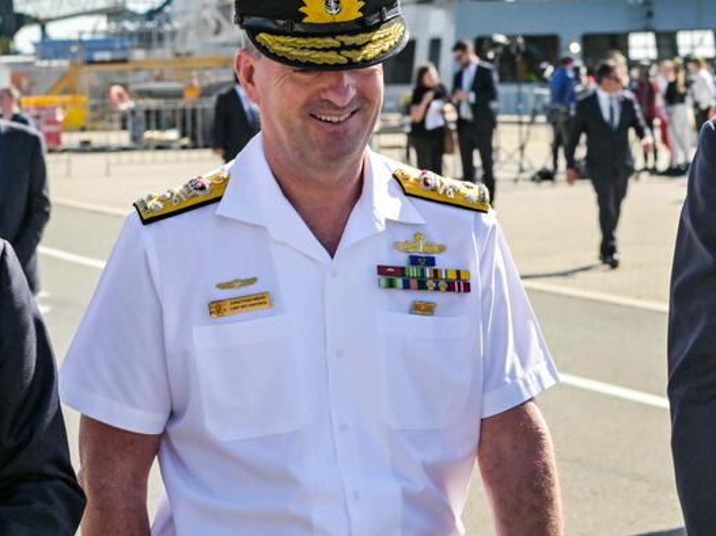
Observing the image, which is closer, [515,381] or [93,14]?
[515,381]

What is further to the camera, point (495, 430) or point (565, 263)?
point (565, 263)

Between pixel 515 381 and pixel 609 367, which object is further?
pixel 609 367

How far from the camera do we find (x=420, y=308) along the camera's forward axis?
315 centimetres

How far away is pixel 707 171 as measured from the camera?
3.19 meters

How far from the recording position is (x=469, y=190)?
3.34 metres

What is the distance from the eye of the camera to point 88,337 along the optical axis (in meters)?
3.15

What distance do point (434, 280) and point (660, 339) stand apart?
9.20 meters

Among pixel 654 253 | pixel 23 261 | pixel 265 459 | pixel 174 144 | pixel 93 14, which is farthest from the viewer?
pixel 93 14

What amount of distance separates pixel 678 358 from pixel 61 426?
3.66 ft

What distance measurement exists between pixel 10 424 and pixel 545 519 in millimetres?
976

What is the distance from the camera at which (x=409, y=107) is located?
22781mm

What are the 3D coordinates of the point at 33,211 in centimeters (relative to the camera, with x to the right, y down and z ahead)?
(-184, -32, 998)

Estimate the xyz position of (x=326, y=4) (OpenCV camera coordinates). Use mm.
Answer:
(-55, -468, 3109)

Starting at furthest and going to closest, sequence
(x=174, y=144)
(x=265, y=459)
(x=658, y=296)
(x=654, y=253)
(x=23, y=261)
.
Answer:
1. (x=174, y=144)
2. (x=654, y=253)
3. (x=658, y=296)
4. (x=23, y=261)
5. (x=265, y=459)

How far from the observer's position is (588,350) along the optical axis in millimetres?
11583

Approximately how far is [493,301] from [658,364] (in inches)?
319

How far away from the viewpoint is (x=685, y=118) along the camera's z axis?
1094 inches

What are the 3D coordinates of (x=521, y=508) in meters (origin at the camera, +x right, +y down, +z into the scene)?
(0.30, 0.44, 3.20)

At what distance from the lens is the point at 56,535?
9.95 feet

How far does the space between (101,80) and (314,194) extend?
168 feet

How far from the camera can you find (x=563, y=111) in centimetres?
2553

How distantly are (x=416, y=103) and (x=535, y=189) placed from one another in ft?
15.4
